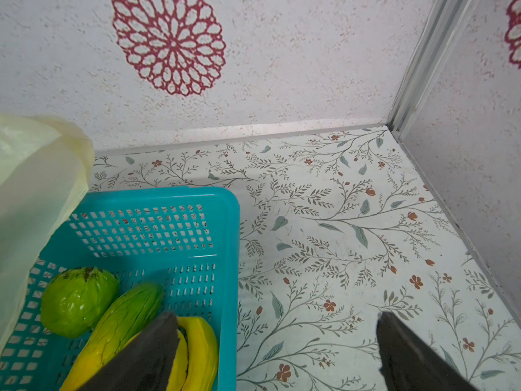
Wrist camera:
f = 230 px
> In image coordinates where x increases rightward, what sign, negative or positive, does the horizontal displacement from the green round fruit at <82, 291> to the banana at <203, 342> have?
positive
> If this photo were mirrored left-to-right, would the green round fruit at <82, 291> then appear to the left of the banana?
no
